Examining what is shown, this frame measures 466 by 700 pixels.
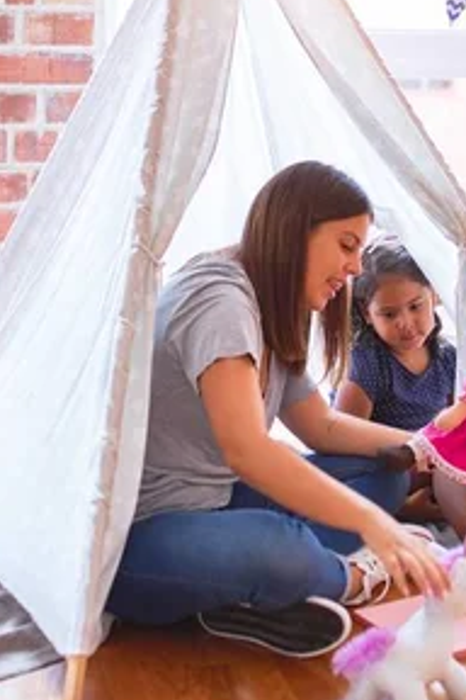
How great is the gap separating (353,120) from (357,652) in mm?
1044

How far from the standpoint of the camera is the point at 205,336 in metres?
2.23

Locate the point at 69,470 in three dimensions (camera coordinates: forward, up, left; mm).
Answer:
(2332, -194, 265)

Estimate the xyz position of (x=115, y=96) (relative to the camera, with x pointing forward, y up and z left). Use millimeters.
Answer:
(2603, 470, 218)

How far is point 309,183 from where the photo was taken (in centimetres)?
230

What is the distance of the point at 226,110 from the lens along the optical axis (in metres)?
2.92

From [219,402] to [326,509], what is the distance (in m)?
0.24

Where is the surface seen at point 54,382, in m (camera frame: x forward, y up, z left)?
(2.49, -0.06, 0.31)

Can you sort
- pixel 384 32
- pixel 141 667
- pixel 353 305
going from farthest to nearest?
1. pixel 384 32
2. pixel 353 305
3. pixel 141 667

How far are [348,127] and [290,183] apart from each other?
522 millimetres

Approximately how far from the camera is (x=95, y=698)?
2.19 m

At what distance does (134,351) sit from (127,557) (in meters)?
0.34

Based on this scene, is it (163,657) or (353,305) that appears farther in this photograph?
(353,305)

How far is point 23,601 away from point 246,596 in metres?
0.37

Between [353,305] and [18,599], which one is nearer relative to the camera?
[18,599]

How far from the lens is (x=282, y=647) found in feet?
7.66

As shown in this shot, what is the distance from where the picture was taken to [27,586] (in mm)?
2356

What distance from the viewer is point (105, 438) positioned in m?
2.17

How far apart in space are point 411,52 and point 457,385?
122 cm

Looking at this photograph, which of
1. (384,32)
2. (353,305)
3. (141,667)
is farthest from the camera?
(384,32)

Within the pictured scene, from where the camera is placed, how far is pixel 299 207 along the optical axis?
2.30 m

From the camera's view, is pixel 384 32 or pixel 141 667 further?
pixel 384 32

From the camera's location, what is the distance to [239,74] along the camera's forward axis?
286 centimetres
